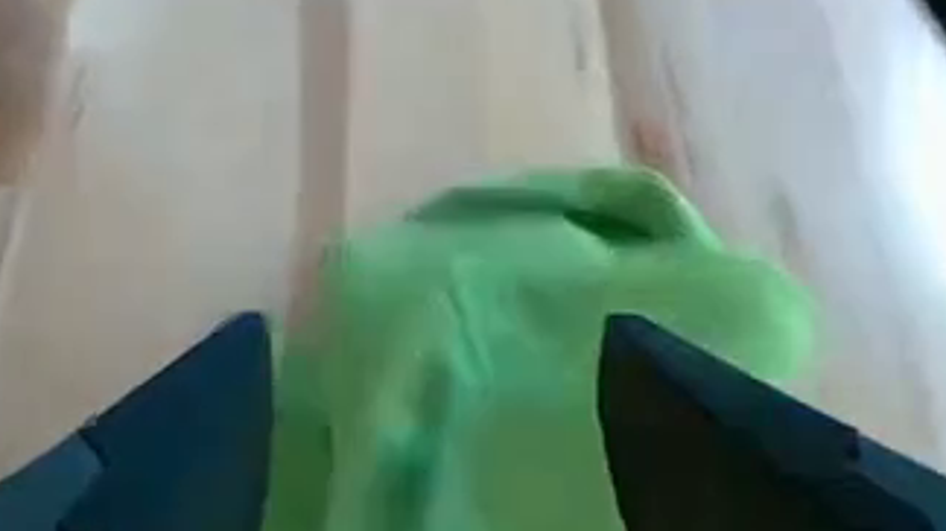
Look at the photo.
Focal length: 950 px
Q1. How far is the cloth at (462, 407) laterally from where the fingertips are? I need it in metres. Use signs: + is right.
A1. +0.010

Q2. How far is the cloth at (462, 407) displaced vertically from the end effector's aim, in the end effector frame? I need it in metres. Use signs: + is up.
A2. -0.064

Q3. what's the forward distance to the cloth at (462, 407) from the fingertips along the gripper's axis
I need it in metres.
A3. 0.092

